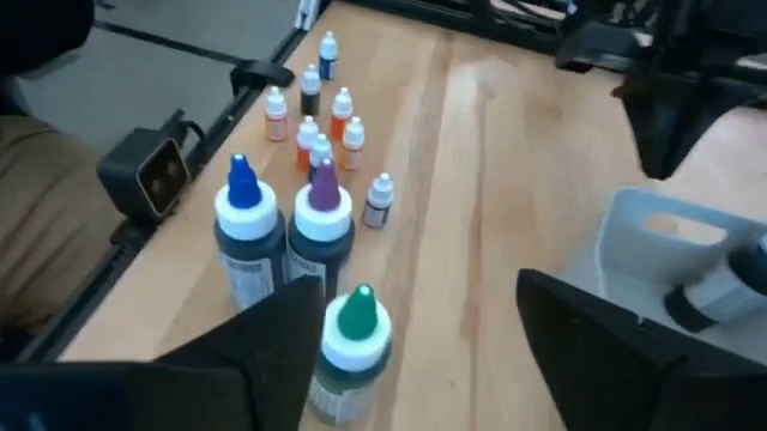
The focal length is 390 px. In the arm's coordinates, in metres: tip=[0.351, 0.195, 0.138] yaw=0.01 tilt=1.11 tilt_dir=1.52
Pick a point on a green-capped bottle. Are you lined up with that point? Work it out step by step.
Green-capped bottle: at (355, 347)
Going straight down, the gripper lands at: (390, 373)
Gap right in the picture: about -0.016 m
Gap up in the picture: about 0.002 m
Picture right, in the arm's axes = (cos(yaw), sin(yaw)) = (cos(0.01), sin(0.01)) = (1.000, 0.010)
Picture up, in the arm's axes = (-sin(yaw), cos(yaw)) = (-0.010, 1.000)
Move = gap right * picture right + gap up * picture up = -0.016 * (1.000, 0.010) + 0.002 * (-0.010, 1.000) = (-0.016, 0.002) m
New position = tip + move = (0.351, 0.195) + (-0.016, 0.002) = (0.335, 0.197) m
Length of the move = sqrt((-0.016)^2 + 0.002^2) = 0.016 m
Lined up (within 0.02 m)? 0.016 < 0.02, so yes
